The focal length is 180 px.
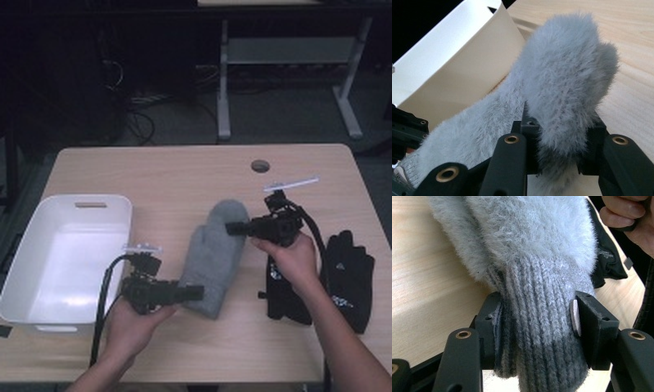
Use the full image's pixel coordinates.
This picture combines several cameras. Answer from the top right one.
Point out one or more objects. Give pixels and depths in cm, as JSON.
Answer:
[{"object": "mitten", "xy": [557, 81], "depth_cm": 7.7}]

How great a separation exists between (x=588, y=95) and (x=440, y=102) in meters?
0.251

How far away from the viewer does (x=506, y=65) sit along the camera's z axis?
30.7cm

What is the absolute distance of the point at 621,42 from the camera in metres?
0.227

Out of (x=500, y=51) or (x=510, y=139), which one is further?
(x=500, y=51)

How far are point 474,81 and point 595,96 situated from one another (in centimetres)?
24.0

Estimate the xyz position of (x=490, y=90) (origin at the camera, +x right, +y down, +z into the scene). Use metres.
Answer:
(-0.056, -0.014, 0.318)

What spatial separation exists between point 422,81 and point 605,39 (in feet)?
1.297

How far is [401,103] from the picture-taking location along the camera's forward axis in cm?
24.7

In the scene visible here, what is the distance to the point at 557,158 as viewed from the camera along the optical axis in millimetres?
79

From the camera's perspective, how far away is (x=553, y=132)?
0.075 m

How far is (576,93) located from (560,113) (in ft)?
0.035

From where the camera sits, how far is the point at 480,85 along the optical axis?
299mm

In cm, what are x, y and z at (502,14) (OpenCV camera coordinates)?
(-3.0, -12.2, 26.2)

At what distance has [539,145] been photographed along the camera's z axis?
7.8 cm

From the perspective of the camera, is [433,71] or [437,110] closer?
[437,110]

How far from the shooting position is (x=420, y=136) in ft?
0.654

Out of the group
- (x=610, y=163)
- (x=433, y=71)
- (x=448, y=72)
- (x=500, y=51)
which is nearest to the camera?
(x=610, y=163)
